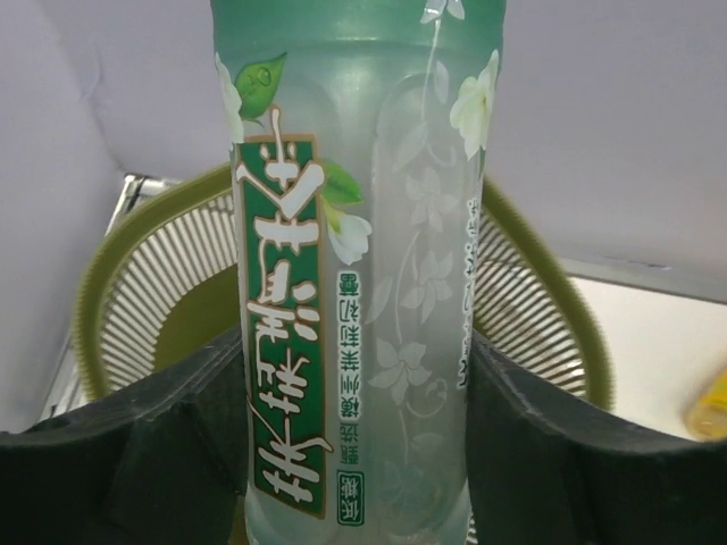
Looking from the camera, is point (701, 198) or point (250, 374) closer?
point (250, 374)

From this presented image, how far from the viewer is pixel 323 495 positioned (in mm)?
111

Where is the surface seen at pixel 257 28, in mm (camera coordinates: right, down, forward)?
(-19, -45, 91)

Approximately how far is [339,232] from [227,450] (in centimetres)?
5.8

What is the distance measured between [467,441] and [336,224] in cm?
6.6

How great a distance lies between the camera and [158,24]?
427 mm

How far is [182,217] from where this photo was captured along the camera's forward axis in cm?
28.6

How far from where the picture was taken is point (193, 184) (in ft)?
0.912

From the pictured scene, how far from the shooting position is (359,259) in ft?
0.322

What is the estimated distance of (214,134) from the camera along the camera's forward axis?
0.541 metres

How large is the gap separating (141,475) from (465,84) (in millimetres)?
89

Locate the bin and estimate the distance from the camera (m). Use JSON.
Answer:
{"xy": [558, 300], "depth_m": 0.286}

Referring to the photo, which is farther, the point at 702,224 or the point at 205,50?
the point at 702,224

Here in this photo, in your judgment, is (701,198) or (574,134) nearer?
(574,134)

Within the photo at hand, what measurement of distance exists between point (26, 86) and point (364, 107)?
46.0 cm

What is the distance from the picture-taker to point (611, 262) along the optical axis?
25.61 inches

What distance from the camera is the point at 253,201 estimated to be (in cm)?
10.1

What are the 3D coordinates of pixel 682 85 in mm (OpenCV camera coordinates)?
(270, -159, 409)
